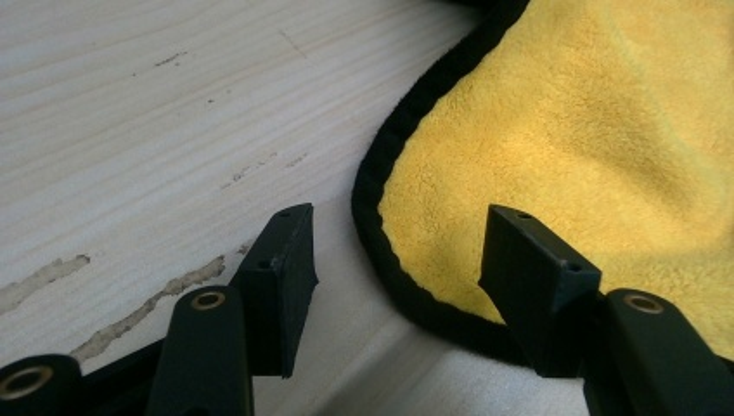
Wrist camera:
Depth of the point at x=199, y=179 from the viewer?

The camera is 12.1 cm from the point at x=199, y=179.

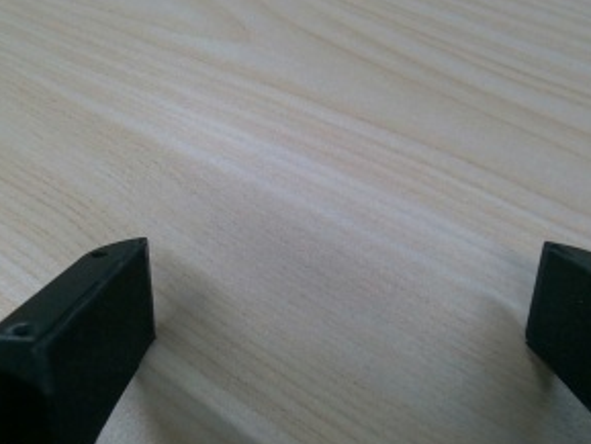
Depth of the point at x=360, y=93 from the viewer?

The camera is 13.6 cm from the point at x=360, y=93.

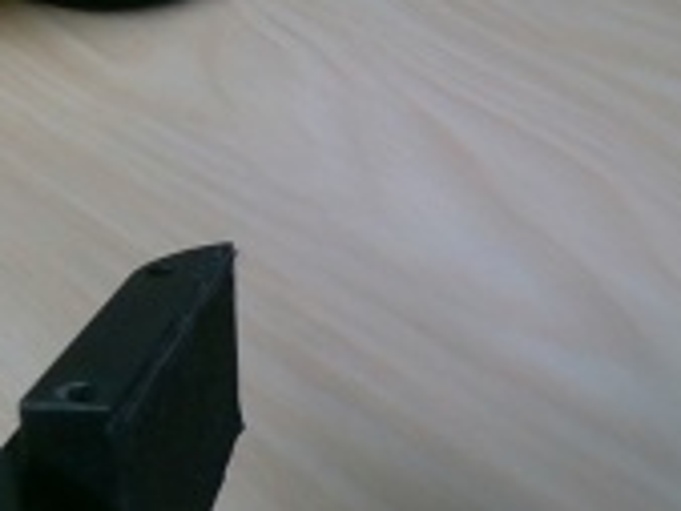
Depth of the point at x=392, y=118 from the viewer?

The camera is 18.0 cm from the point at x=392, y=118.

